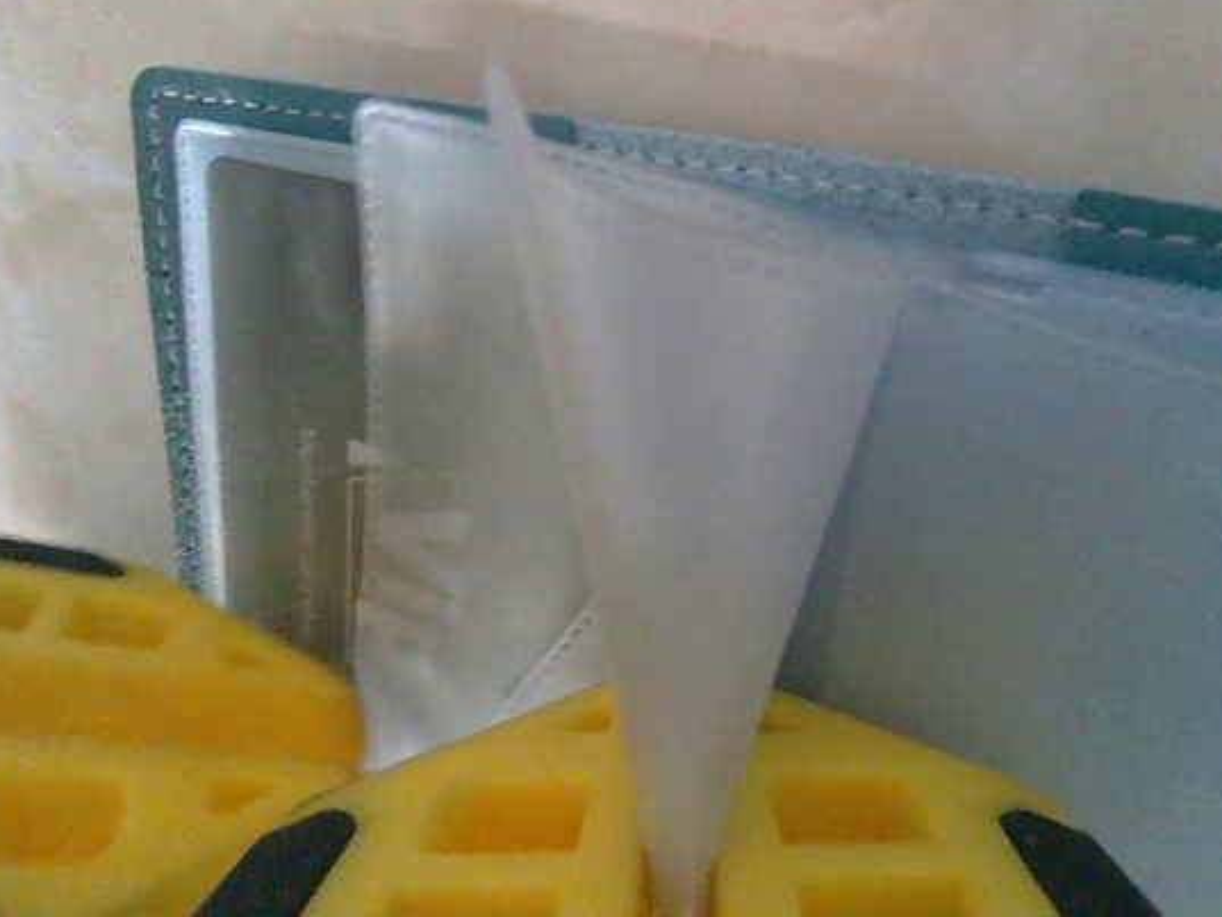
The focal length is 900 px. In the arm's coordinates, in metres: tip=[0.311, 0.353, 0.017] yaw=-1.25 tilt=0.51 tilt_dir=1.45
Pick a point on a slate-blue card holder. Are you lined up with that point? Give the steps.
Slate-blue card holder: pixel (1220, 233)
Spot straight below the gripper: (680, 718)
Offset right in the picture ≈ 0.042 m
Offset up in the picture ≈ 0.051 m
Picture right, in the arm's axes = (cos(yaw), sin(yaw)) = (cos(-1.25), sin(-1.25)) = (0.315, -0.949)
Picture up, in the arm's axes = (-sin(yaw), cos(yaw)) = (0.949, 0.315)
Move = offset right * picture right + offset up * picture up = 0.042 * (0.315, -0.949) + 0.051 * (0.949, 0.315) = (0.062, -0.024) m
Target = tip + move = (0.311, 0.353) + (0.062, -0.024) = (0.373, 0.329) m
Distance to move = sqrt(0.062^2 + (-0.024)^2) = 0.066 m
Lined up (within 0.02 m)? 0.066 >= 0.02, so no
